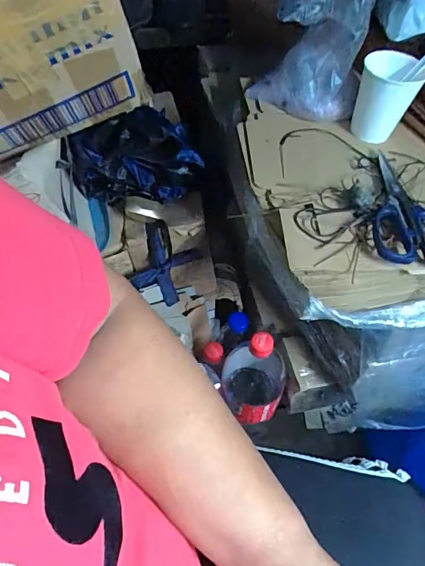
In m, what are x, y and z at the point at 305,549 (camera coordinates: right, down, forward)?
(0.055, 0.157, 0.262)

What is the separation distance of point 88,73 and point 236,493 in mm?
387

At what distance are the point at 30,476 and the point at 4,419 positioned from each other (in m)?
0.023

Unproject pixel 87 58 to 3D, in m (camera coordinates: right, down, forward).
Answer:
(-0.117, -0.210, 0.409)

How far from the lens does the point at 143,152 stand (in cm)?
56.2

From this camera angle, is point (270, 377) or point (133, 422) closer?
point (133, 422)

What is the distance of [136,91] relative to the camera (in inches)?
18.55

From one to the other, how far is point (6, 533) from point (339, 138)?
53.0 centimetres

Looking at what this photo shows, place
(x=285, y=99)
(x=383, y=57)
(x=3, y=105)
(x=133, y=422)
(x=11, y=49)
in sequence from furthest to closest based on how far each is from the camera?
1. (x=285, y=99)
2. (x=383, y=57)
3. (x=3, y=105)
4. (x=11, y=49)
5. (x=133, y=422)

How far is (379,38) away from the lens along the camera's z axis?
23.43 inches

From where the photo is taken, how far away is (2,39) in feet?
1.161

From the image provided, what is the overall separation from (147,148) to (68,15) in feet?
0.684

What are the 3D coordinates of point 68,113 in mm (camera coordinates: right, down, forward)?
(-149, -177, 457)

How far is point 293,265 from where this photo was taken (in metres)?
0.439

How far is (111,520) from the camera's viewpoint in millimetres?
181

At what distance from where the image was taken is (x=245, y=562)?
0.859 feet

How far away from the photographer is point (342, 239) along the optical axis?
1.490 feet

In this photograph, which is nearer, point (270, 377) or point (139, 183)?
point (139, 183)

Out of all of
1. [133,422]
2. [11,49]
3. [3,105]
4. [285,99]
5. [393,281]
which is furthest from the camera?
[285,99]

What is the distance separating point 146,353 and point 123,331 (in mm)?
21

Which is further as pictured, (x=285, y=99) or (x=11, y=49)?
(x=285, y=99)

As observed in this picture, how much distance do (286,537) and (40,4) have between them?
0.417 meters

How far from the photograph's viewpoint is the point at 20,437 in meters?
0.162
